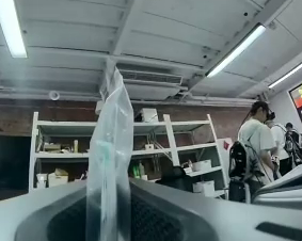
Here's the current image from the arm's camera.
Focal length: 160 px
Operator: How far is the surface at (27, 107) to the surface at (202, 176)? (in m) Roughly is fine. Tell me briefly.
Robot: Somewhere around 3.5 meters.
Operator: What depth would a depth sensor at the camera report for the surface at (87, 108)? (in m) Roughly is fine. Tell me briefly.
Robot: That's 2.8 meters.
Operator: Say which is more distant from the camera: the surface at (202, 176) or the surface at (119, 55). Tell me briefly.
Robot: That's the surface at (202, 176).
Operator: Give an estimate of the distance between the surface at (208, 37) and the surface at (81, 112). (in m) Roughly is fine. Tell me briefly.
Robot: Approximately 2.5 meters.
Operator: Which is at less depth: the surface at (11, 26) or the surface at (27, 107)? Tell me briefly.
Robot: I'd say the surface at (11, 26).
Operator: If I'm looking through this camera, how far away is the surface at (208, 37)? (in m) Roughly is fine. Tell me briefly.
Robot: It's 2.4 meters away.
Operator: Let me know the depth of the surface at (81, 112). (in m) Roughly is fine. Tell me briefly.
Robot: The camera is 2.7 meters from the surface at (81, 112).
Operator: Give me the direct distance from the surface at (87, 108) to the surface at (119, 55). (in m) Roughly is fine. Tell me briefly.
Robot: Roughly 1.3 meters in a straight line.
